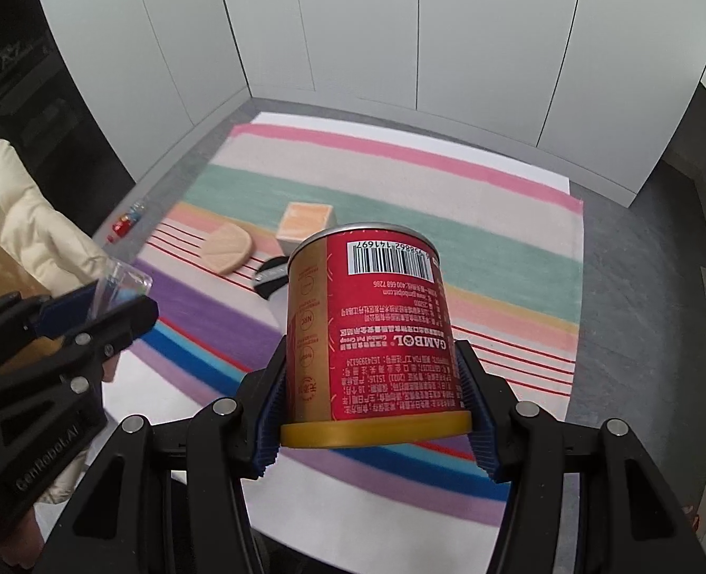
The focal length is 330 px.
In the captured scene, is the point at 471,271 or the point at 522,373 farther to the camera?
the point at 471,271

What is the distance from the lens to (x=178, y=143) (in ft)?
3.918

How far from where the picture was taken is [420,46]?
0.835 m

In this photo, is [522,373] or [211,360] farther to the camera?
[211,360]

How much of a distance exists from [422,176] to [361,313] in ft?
1.220

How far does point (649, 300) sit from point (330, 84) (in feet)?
4.790

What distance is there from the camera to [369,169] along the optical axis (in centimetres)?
42.5

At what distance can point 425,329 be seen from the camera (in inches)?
3.39

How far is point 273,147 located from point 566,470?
1.713 feet

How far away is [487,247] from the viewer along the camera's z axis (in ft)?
1.146

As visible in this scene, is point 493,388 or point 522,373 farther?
point 522,373

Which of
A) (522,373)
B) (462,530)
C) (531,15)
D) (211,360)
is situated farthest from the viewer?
(531,15)

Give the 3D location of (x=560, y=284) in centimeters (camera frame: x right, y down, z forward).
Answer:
(23.5, 0.1, 31.7)

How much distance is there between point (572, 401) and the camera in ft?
2.144

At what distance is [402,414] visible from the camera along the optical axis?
0.242ft

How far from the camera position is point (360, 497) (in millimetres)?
246

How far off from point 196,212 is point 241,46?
1274mm

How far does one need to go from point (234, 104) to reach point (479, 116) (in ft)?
3.804

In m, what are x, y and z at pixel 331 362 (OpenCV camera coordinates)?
(-0.006, 0.019, 0.081)

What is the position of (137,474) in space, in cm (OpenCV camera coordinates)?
(-4.8, 4.3, 5.1)

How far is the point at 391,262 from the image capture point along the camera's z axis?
0.091 meters

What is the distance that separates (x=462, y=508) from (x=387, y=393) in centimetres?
24.8

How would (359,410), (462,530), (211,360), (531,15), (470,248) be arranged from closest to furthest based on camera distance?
1. (359,410)
2. (462,530)
3. (211,360)
4. (470,248)
5. (531,15)
